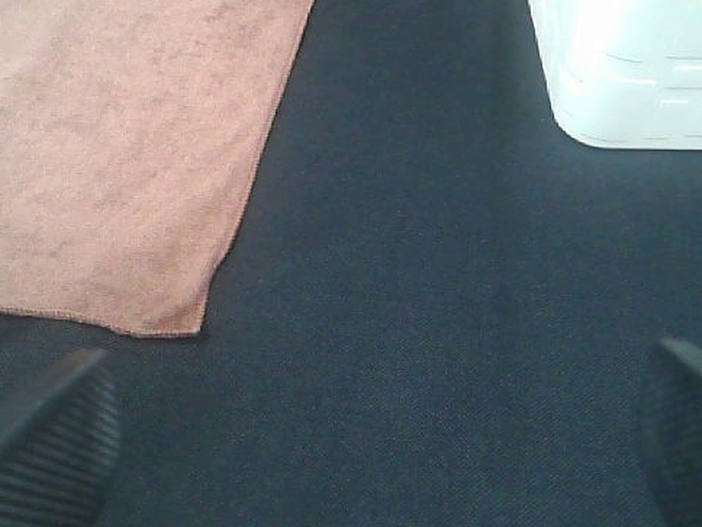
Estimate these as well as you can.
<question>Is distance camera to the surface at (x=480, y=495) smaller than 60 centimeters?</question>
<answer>yes</answer>
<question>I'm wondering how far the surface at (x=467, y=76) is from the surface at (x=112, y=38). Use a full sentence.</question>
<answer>The segment joining the surface at (x=112, y=38) and the surface at (x=467, y=76) has a length of 26.3 centimeters.</answer>
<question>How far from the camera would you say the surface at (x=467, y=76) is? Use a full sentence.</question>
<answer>The distance from the camera to the surface at (x=467, y=76) is 51.1 centimeters.</answer>
